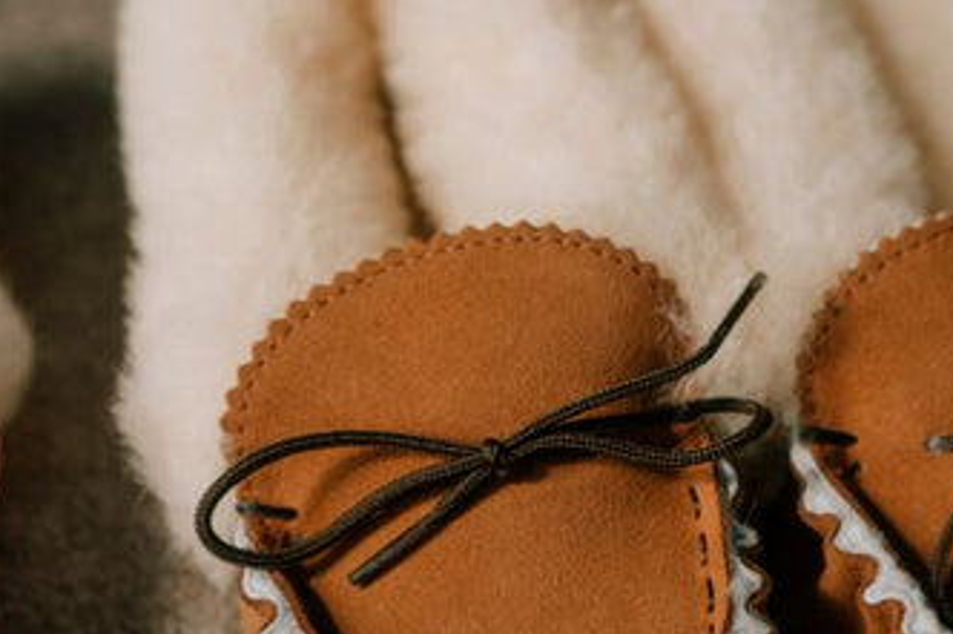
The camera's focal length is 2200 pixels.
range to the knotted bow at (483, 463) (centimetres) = 40.2
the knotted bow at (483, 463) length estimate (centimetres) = 10.5
